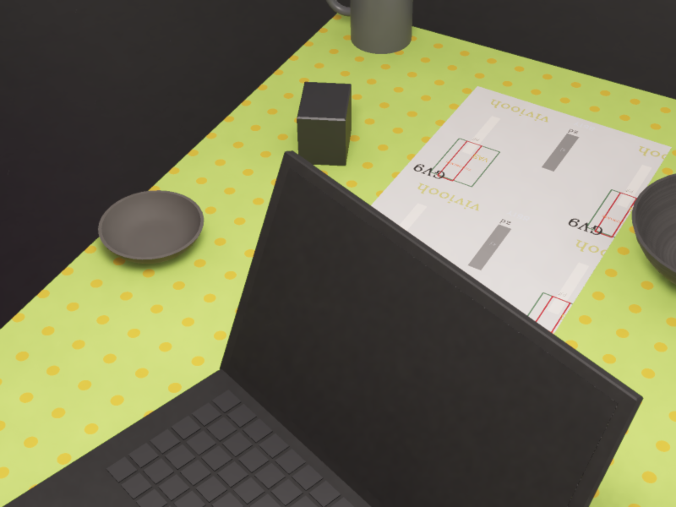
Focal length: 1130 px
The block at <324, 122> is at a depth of 1057 mm.
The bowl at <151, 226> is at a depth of 1023 mm.
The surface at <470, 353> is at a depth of 711 mm.
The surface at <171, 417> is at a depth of 850 mm.
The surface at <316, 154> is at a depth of 1083 mm.
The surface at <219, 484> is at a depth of 804 mm.
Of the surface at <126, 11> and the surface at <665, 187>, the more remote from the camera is the surface at <126, 11>.
